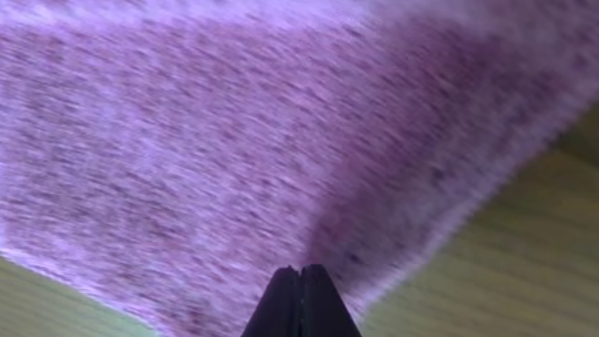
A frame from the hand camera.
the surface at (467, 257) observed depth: 112mm
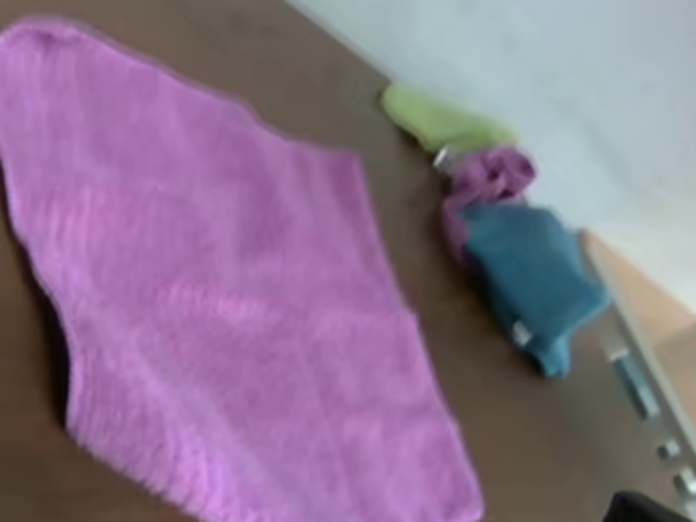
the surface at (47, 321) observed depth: 243mm
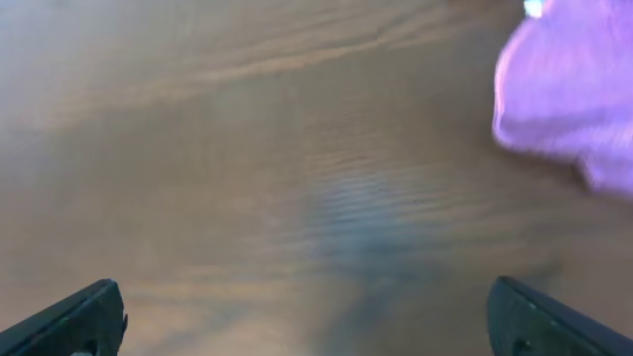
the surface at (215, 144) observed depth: 275mm
